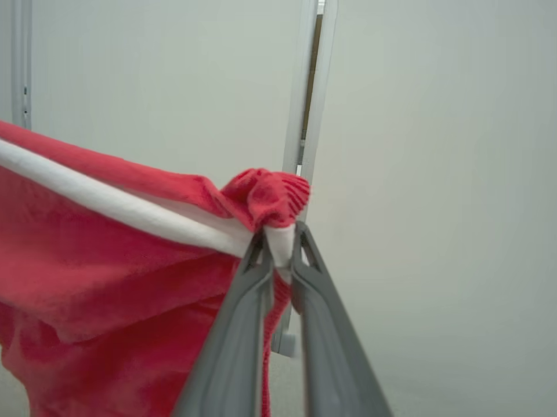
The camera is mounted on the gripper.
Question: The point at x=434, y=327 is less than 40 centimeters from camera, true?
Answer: no

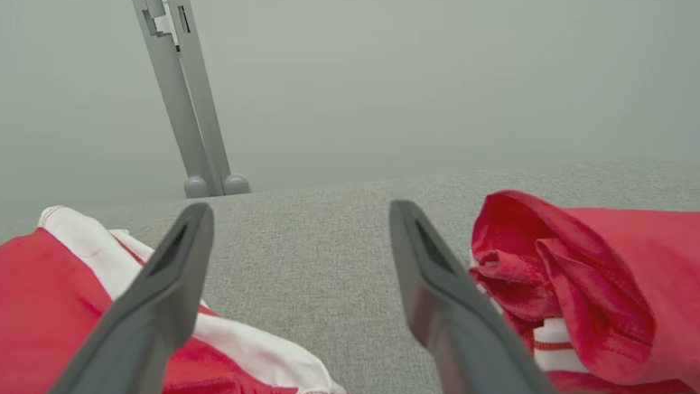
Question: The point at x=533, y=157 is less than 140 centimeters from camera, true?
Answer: yes

